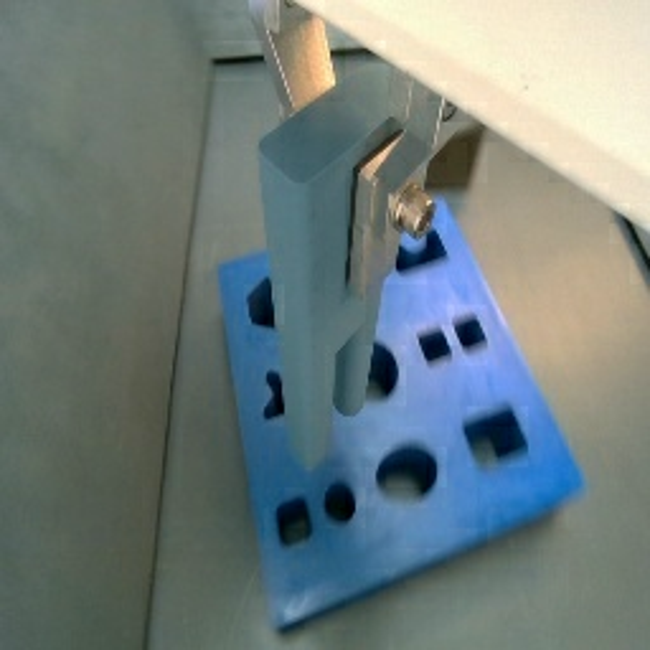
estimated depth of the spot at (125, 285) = 357mm.
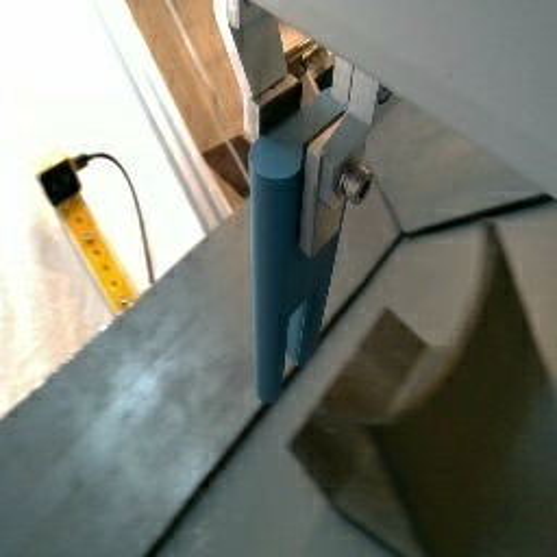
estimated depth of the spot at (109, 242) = 518mm.
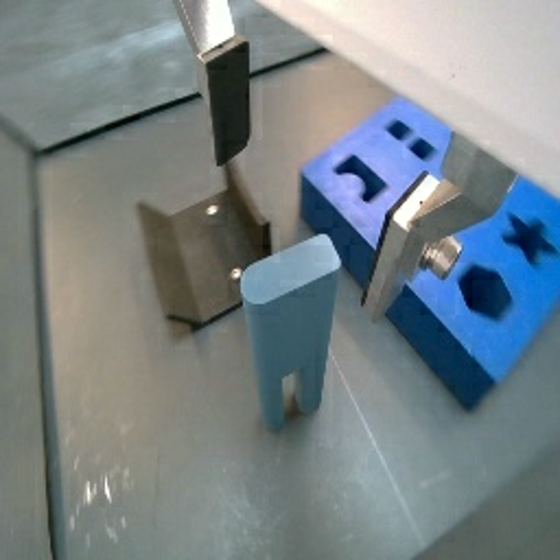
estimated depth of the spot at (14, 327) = 318mm.
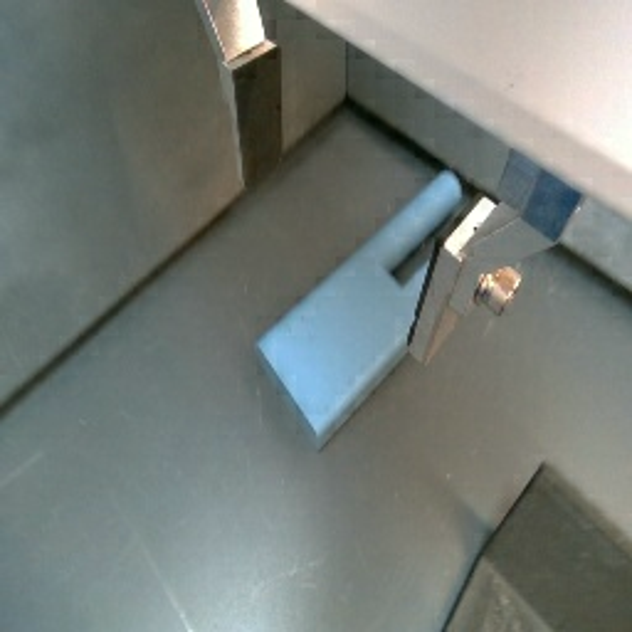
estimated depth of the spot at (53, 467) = 192mm.
